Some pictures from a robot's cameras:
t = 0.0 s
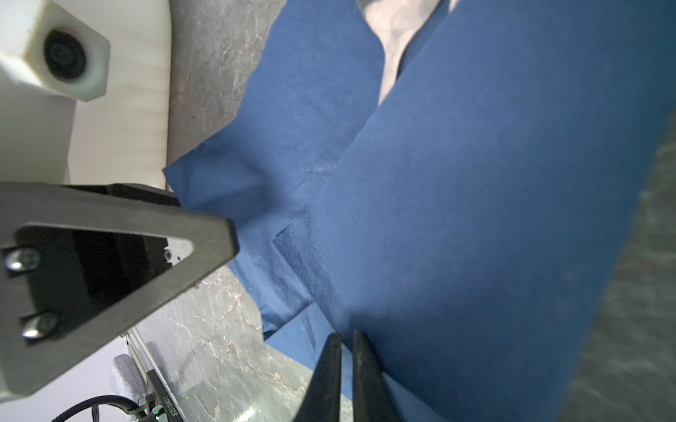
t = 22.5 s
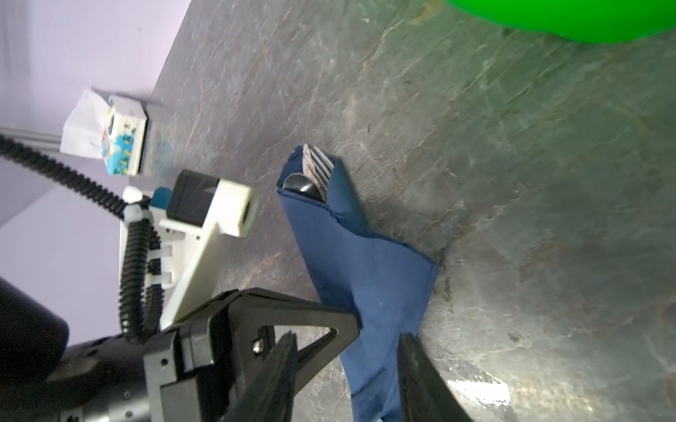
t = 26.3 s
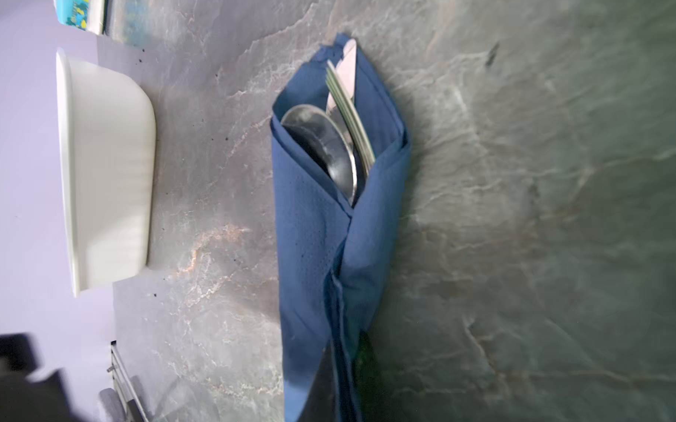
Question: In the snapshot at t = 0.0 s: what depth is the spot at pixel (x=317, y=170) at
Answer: Approx. 9.5 cm

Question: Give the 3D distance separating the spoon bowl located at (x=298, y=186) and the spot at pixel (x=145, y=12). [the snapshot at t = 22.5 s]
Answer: Approx. 46.8 cm

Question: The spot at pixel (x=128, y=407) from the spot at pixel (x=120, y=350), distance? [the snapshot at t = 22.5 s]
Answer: Approx. 3.0 cm

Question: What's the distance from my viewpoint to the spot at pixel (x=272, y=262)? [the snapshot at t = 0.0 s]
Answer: Approx. 12.5 cm

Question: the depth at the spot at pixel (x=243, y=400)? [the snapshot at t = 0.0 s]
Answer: Approx. 18.9 cm

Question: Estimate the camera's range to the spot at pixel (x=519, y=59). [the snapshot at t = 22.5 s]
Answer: Approx. 12.1 cm

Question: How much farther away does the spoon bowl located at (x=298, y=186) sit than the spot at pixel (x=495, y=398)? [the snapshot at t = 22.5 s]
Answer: Approx. 7.8 cm

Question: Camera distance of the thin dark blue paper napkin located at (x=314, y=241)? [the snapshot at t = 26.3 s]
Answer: Approx. 10.1 cm

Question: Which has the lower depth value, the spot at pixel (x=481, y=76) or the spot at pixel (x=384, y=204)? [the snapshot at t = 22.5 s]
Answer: The spot at pixel (x=481, y=76)

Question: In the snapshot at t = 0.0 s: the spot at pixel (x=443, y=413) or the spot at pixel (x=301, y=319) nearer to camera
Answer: The spot at pixel (x=443, y=413)

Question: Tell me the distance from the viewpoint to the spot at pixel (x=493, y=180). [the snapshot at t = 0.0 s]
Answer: Approx. 6.0 cm

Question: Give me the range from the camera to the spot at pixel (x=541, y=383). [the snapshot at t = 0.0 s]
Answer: Approx. 6.1 cm

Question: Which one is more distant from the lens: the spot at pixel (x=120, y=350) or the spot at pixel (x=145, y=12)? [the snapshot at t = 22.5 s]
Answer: The spot at pixel (x=145, y=12)

